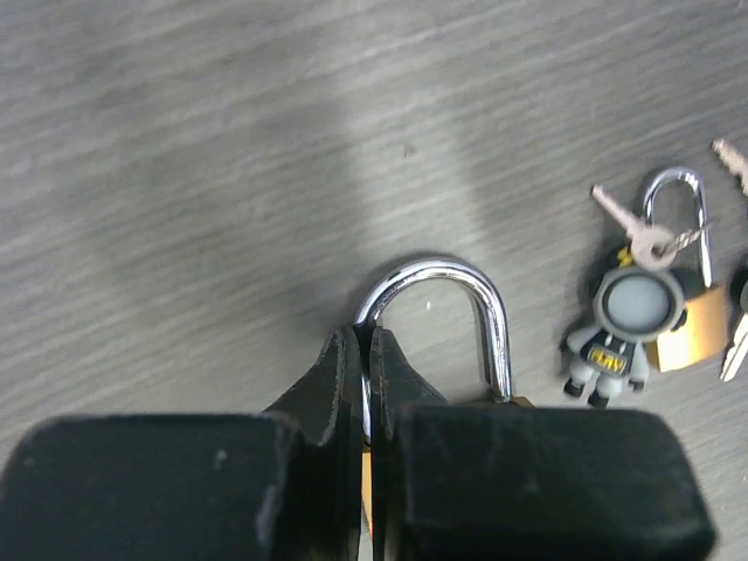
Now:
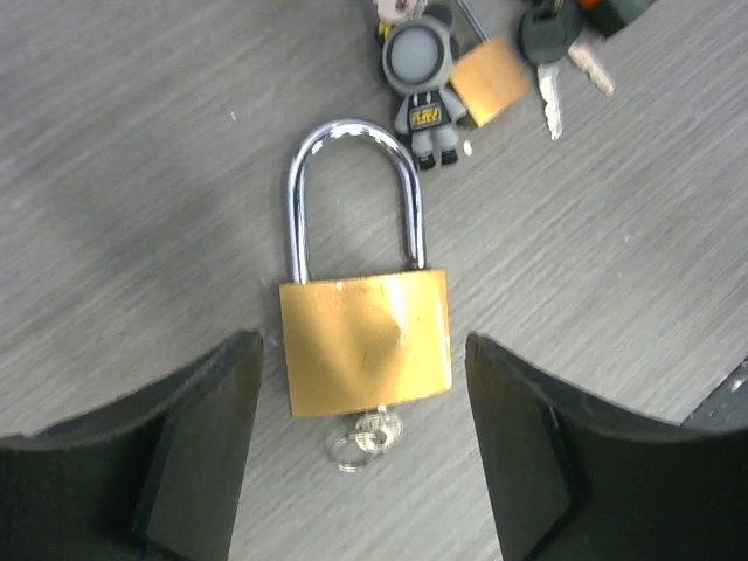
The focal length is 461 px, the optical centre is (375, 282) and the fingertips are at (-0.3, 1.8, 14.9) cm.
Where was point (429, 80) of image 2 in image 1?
[636, 334]
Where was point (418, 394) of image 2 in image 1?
out of view
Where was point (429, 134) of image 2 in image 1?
[597, 375]
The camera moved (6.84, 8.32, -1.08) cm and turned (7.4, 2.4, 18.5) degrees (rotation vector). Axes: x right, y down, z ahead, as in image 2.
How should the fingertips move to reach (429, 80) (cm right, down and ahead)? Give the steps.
In image 1: (636, 334)
Lens distortion: small
Without the rotation = (636, 334) rotated by (-7.4, -2.4, -18.5) degrees = (626, 310)
Parallax in y = 310 − 80 = 230 px
Pixels from centre = 310 − 282 = 28 px
Depth = (focal length × move down − pixels from centre × move ahead) / parallax = (461 × 8.32 − 28 × (-1.08)) / 230 = (3835.52 − (-30.24)) / 230 = 3865.76 / 230 = 16.8 cm
Right of the camera = (x − centre x) × depth / focal length = (429 − 375) × 16.8 / 461 = 2.0 cm
Down from the camera = (y − centre y) × depth / focal length = (80 − 282) × 16.8 / 461 = -7.4 cm
From the fingertips = (right, down, depth) − fingertips = (2.0, -7.4, 16.8) − (-0.3, 1.8, 14.9) = (2.3, -9.2, 1.9) cm
If I closed now, would that point be between the fingertips? no
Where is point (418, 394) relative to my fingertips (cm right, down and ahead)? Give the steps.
In image 1: out of view, so can't triangulate
Depth by eye ≈ 18.1 cm
Right of the camera = (x − centre x) × depth / focal length = (418 − 375) × 18.1 / 461 = 1.7 cm
Down from the camera = (y − centre y) × depth / focal length = (394 − 282) × 18.1 / 461 = 4.4 cm
From the fingertips = (right, down, depth) − fingertips = (1.7, 4.4, 18.1) − (-0.3, 1.8, 14.9) = (2.0, 2.6, 3.2) cm
If I closed now, would that point be between the fingertips? no
